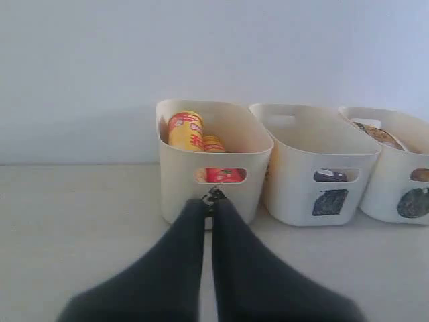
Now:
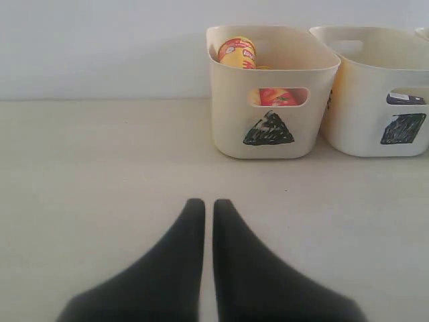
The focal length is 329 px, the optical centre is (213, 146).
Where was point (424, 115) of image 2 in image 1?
[346, 191]
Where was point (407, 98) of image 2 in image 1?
[331, 174]
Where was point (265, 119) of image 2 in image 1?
[210, 195]
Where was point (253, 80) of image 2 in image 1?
[198, 161]
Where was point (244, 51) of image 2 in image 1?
[192, 125]
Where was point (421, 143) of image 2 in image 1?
[346, 214]
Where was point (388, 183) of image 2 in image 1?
[319, 253]
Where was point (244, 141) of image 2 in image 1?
hidden
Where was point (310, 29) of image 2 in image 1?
[250, 107]
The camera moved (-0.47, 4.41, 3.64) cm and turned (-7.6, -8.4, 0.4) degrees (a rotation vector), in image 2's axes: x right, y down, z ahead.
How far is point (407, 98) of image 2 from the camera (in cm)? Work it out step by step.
Match in image 1: (331, 174)
Lens distortion: small
Without the rotation = (331, 174) rotated by (7.6, 8.4, -0.4) degrees = (389, 130)
Shift in y = 130 - 98 = 32 px
Pixels from centre = 130 - 146 = -16 px
Depth = (focal length * move down - pixels from centre * move ahead) / shift = (329 * 4.41 - (-16) * 3.64) / 32 = (1450.89 - (-58.24)) / 32 = 1509.13 / 32 = 47.2 cm
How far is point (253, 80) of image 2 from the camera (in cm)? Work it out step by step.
Match in image 1: (198, 161)
Lens distortion: small
Without the rotation = (198, 161) rotated by (7.6, 8.4, -0.4) degrees = (246, 117)
Shift in y = 117 - 80 = 37 px
Pixels from centre = 117 - 146 = -29 px
Depth = (focal length * move down - pixels from centre * move ahead) / shift = (329 * 4.41 - (-29) * 3.64) / 37 = (1450.89 - (-105.56)) / 37 = 1556.45 / 37 = 42.1 cm
